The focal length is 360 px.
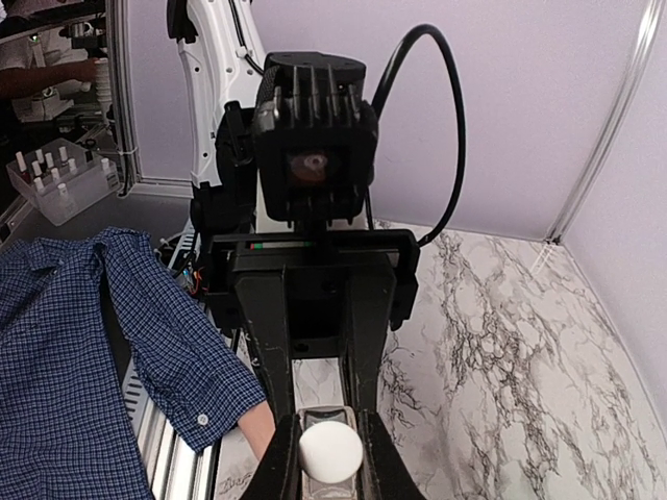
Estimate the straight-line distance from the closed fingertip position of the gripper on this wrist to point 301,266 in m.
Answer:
0.069

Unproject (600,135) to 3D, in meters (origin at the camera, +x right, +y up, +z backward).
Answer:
(0.643, 0.257, -0.637)

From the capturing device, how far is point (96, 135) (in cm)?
85.8

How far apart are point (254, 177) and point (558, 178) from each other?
0.763 metres

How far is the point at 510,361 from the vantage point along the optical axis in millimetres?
475

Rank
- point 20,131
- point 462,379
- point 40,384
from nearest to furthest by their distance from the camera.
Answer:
1. point 40,384
2. point 462,379
3. point 20,131

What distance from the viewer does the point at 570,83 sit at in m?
0.574

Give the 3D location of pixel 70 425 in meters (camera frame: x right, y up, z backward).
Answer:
(-0.295, -0.208, -0.308)

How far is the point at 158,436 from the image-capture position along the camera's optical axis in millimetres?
333

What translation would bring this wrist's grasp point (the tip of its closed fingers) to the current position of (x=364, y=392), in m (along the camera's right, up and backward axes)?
(0.013, 0.001, -0.025)

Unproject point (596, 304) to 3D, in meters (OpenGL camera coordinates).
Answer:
(0.575, -0.123, -0.602)

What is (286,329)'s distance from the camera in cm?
12.9

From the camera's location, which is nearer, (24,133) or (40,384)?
(40,384)

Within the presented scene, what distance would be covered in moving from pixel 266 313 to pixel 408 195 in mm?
662

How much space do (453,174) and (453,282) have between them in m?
0.253

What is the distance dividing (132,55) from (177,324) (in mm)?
503

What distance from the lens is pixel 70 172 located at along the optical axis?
60.3 centimetres

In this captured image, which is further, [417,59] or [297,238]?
[417,59]

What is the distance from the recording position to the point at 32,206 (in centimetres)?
58.5

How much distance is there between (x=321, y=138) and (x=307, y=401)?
37.1 centimetres

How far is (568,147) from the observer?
2.185 ft

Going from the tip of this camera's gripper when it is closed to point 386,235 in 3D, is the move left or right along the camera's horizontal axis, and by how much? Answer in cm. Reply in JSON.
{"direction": "right", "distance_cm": 2.8}

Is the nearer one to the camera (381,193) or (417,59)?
(417,59)

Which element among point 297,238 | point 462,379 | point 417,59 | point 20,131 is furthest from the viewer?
point 20,131

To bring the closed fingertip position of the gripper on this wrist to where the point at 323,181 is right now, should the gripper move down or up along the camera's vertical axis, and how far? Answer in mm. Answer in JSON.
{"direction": "up", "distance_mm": 72}

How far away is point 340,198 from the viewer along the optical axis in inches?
4.75

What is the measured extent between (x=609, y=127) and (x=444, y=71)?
1.438 ft
